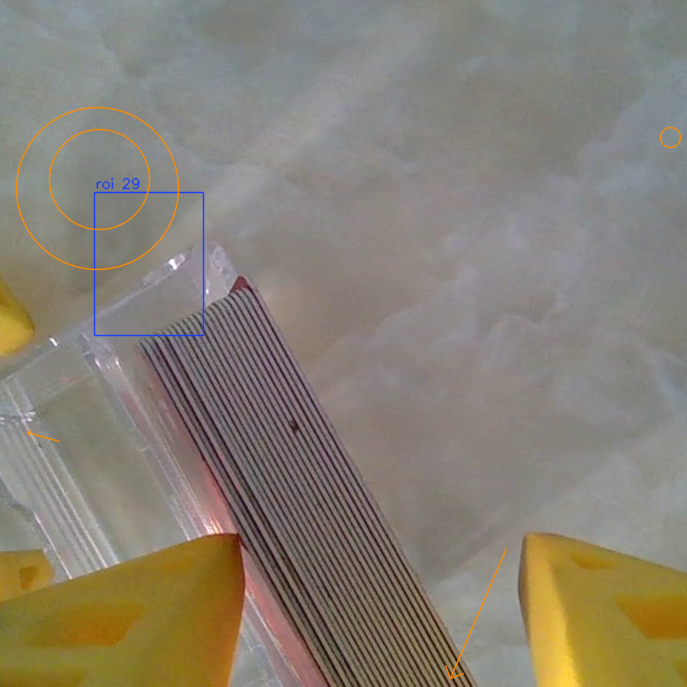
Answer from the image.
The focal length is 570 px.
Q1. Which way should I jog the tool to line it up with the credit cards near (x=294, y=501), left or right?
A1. left

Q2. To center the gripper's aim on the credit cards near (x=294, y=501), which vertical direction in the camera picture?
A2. up

